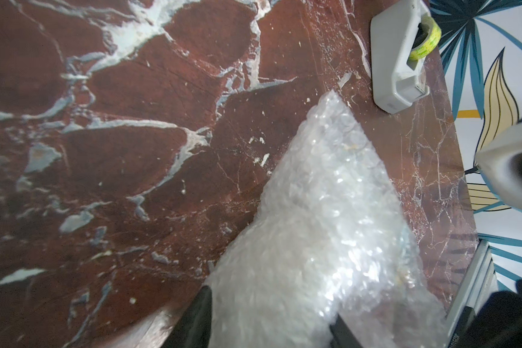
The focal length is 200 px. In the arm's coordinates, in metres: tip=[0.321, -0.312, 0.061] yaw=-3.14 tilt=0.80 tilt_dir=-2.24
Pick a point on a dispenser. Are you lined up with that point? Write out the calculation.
Dispenser: at (397, 62)
Spot straight below the gripper: (219, 267)
Offset right in the image ≈ 0.202 m
Offset up in the image ≈ 0.196 m
Image right, in the arm's axes = (cos(yaw), sin(yaw)) = (cos(-3.14), sin(-3.14)) = (-1.000, -0.002)
Image up, in the arm's axes = (-sin(yaw), cos(yaw)) = (0.002, -1.000)
Move = offset right × image right + offset up × image up = 0.202 × (-1.000, -0.002) + 0.196 × (0.002, -1.000) = (-0.202, -0.196) m
Goal = tip + move = (0.321, -0.312) + (-0.202, -0.196) = (0.119, -0.508) m
Distance to move = √((-0.202)² + (-0.196)²) = 0.281 m
Lined up (within 0.02 m)? 0.281 ≥ 0.02, so no
